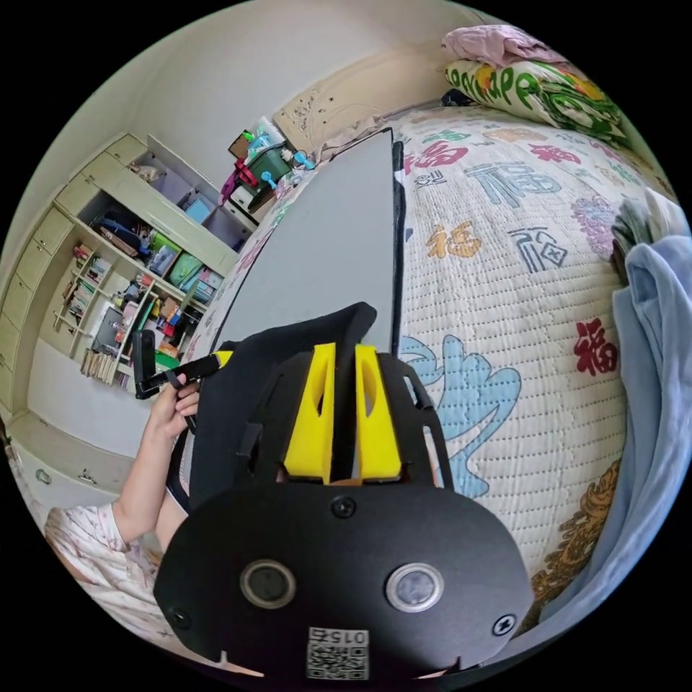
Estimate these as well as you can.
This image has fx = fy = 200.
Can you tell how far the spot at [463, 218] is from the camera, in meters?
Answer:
0.274 meters.
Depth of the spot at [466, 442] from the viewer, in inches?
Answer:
Looks like 6.7 inches.
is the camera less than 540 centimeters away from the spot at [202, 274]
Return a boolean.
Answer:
true
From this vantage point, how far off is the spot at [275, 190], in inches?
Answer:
About 68.3 inches.
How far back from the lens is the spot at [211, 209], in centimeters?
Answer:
269.4 centimeters, roughly.
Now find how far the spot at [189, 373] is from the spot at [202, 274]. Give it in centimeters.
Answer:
Around 337.8 centimeters.
